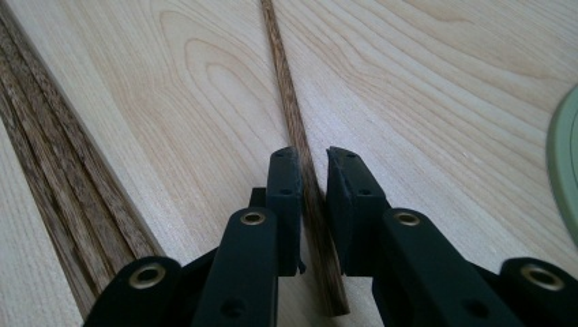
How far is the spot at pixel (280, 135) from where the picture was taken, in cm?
12.5 centimeters.

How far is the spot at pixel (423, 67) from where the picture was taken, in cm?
14.3 centimeters.

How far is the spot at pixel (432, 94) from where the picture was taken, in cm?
13.5 centimeters.

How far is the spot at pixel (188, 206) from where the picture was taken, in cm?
11.0 centimeters.

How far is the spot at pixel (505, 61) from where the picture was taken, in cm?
14.5 centimeters.

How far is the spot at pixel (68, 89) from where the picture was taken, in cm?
13.8 centimeters.

